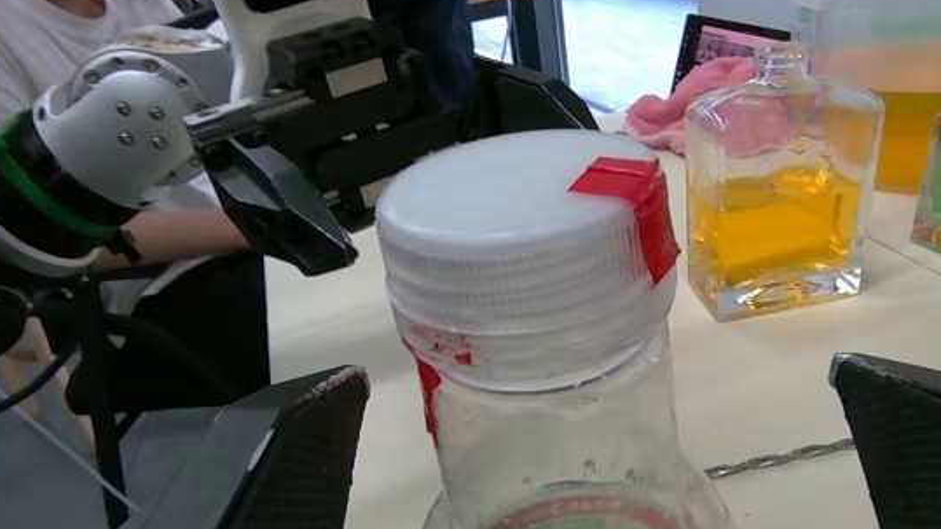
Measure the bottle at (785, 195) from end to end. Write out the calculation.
Actual size ~ 14.2 cm
Edge pixels: (783, 44), (787, 306)
Size in pixels = sqrt((787 - 783)**2 + (306 - 44)**2) = 262 px
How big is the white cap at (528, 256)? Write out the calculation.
Actual size ~ 3.5 cm
Edge pixels: (387, 280), (672, 233)
Size in pixels = sqrt((672 - 387)**2 + (280 - 233)**2) = 289 px
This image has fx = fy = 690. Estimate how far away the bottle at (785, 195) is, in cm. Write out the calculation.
Distance from the camera = focal length * actual size / size in pixels = 690 * 14.2 / 262 = 37.4 cm
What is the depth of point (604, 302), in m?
0.08
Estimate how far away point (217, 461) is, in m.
0.07
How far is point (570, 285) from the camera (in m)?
0.08
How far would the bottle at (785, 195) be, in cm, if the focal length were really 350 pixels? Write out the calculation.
Distance from the camera = focal length * actual size / size in pixels = 350 * 14.2 / 262 = 19.0 cm
